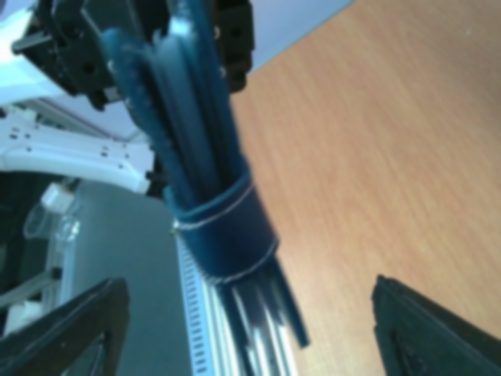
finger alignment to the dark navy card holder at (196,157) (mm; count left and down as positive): [12, -47]
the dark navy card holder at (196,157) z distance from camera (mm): 71
